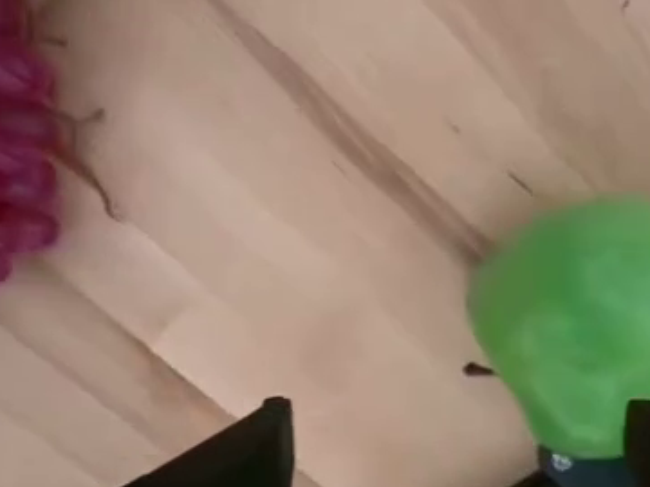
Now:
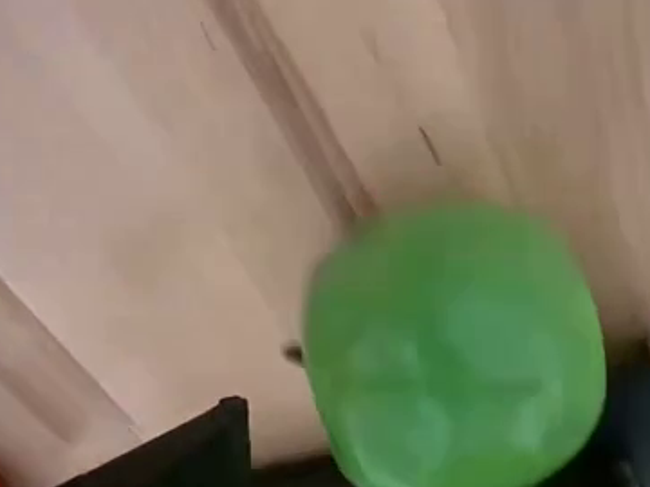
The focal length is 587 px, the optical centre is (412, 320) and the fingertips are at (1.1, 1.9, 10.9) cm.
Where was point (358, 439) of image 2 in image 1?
[550, 400]
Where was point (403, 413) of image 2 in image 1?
[575, 369]
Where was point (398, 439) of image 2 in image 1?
[577, 391]
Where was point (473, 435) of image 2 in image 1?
[634, 369]
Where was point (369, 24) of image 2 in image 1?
[447, 113]
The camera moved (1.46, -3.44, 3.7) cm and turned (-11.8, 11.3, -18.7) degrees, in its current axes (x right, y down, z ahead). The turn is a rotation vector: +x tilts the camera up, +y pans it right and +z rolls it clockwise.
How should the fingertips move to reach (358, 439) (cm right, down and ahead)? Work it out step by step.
In image 1: (550, 400)
Lens distortion: small
Without the rotation = (550, 400) rotated by (11.8, -11.3, 18.7) degrees = (420, 300)
Shift in y = 300 - 439 = -139 px
Pixels from centre = 300 - 320 = -20 px
Depth = (focal length · move down - pixels from centre · move ahead) / shift = (587 · (-3.44) - (-20) · 3.7) / (-139) = (-2019.28 - (-74)) / (-139) = -1945.28 / (-139) = 14.0 cm
Right of the camera = (x - centre x) · depth / focal length = (358 - 412) · 14.0 / 587 = -1.3 cm
Down from the camera = (y - centre y) · depth / focal length = (439 - 320) · 14.0 / 587 = 2.8 cm
From the fingertips = (right, down, depth) - fingertips = (-1.3, 2.8, 14.0) - (1.1, 1.9, 10.9) = (-2.4, 0.9, 3.1) cm
Between the fingers? no
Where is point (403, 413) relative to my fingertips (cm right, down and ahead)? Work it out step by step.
In image 1: (575, 369)
Lens distortion: small
Without the rotation = (575, 369) rotated by (11.8, -11.3, 18.7) degrees = (453, 279)
Shift in y = 279 - 413 = -134 px
Pixels from centre = 279 - 320 = -41 px
Depth = (focal length · move down - pixels from centre · move ahead) / shift = (587 · (-3.44) - (-41) · 3.7) / (-134) = (-2019.28 - (-151.7)) / (-134) = -1867.58 / (-134) = 13.9 cm
Right of the camera = (x - centre x) · depth / focal length = (403 - 412) · 13.9 / 587 = -0.2 cm
Down from the camera = (y - centre y) · depth / focal length = (413 - 320) · 13.9 / 587 = 2.2 cm
From the fingertips = (right, down, depth) - fingertips = (-0.2, 2.2, 13.9) - (1.1, 1.9, 10.9) = (-1.3, 0.3, 3.0) cm
Between the fingers? no
